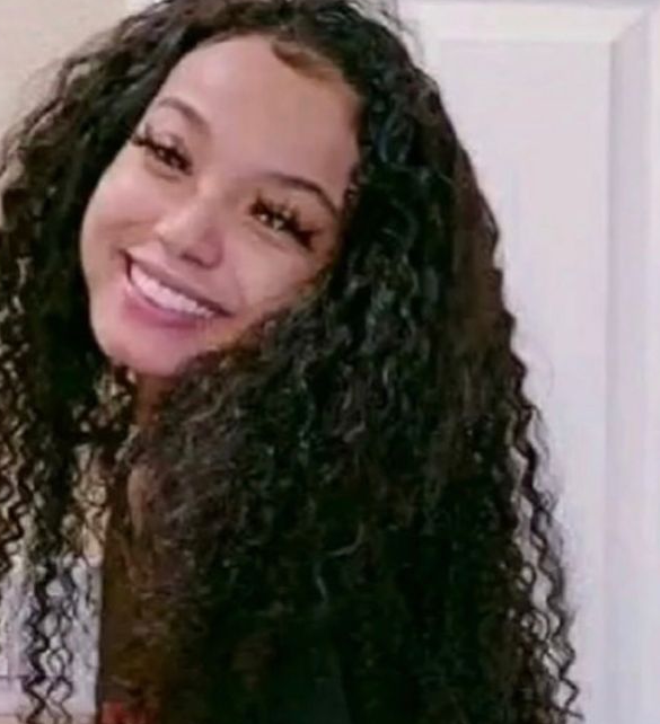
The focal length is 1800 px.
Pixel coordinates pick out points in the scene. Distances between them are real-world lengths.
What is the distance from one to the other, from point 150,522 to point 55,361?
0.15 meters

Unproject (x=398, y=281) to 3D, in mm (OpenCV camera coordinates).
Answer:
(29, -34, 749)

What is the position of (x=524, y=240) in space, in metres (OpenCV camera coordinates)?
(0.12, -0.07, 1.11)

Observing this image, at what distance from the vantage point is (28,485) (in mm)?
889

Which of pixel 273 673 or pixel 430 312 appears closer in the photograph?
pixel 273 673

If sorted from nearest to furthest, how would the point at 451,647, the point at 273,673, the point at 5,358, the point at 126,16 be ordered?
the point at 273,673 < the point at 451,647 < the point at 5,358 < the point at 126,16

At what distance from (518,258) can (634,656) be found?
10.1 inches

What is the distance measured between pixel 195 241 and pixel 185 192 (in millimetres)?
26

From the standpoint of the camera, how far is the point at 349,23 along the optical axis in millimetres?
822

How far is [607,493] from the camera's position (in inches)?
44.2

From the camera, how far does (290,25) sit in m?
0.81

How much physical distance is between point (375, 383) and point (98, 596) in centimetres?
18

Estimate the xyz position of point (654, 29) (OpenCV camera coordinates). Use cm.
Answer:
(20, -20, 110)

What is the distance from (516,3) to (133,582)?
20.2 inches

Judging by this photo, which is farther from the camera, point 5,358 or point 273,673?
point 5,358

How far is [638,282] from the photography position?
1114 mm

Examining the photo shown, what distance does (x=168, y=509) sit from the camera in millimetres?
706

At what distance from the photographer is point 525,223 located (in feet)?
3.64

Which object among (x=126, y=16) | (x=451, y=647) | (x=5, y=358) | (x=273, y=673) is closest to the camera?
(x=273, y=673)

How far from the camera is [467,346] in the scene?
30.7 inches

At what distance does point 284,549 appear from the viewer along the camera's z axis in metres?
0.68

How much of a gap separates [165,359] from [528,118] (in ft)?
1.44

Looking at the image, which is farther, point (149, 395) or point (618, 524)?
point (618, 524)
